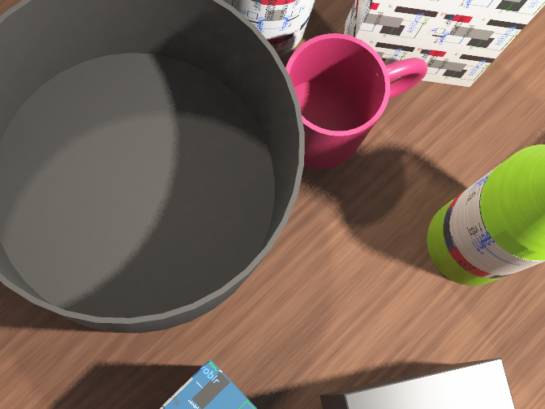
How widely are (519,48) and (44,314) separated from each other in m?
0.378

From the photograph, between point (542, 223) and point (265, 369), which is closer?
point (542, 223)

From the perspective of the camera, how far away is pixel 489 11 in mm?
533

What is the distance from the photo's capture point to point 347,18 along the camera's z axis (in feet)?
2.112

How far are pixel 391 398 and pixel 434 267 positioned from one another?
0.139 meters

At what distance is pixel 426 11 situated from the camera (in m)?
0.542

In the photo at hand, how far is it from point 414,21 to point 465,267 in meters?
0.155

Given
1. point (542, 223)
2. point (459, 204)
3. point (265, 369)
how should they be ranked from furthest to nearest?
point (265, 369) → point (459, 204) → point (542, 223)

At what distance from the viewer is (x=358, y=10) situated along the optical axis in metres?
0.590

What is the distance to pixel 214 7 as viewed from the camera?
0.532 metres

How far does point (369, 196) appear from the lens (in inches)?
24.76

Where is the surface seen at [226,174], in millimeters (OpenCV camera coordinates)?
(-31, -20, 619)

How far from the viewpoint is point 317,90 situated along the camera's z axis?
63.7 cm

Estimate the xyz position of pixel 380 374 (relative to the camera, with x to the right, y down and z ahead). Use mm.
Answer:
(71, 111, 605)

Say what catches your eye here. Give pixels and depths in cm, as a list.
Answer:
- pot [116,158]: 61.4 cm
- bottle [524,212]: 47.3 cm
- mug [344,93]: 63.8 cm

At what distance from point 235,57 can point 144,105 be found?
83 millimetres

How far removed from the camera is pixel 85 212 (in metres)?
0.604
